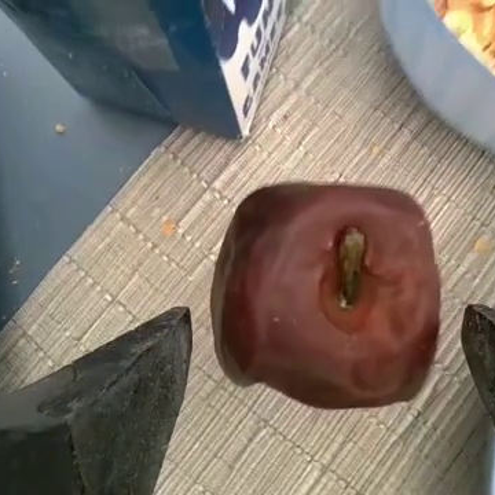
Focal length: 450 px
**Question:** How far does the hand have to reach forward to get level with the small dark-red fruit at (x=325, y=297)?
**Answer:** Roughly 0.006 metres ahead of the tips.

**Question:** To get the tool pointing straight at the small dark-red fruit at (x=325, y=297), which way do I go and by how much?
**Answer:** Move 0.002 metres to the left and 0.006 metres up to align with the small dark-red fruit at (x=325, y=297).

